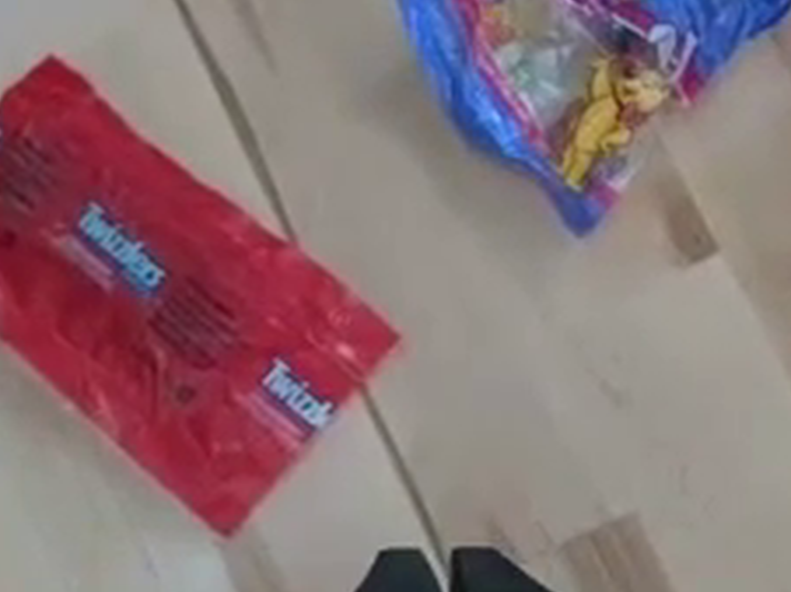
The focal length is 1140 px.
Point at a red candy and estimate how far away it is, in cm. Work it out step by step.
Pixel: (169, 313)
Opposite edges: (49, 379), (214, 193)
Span in the image = sqrt((214 - 49)**2 + (379 - 193)**2) = 249 px
Actual span ~ 5.7 cm
Distance from the camera = focal length * actual span / span in the image = 1140 * 5.7 / 249 = 26.1 cm
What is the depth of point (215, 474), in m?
0.26
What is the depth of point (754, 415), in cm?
25.2
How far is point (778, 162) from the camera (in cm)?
25.9
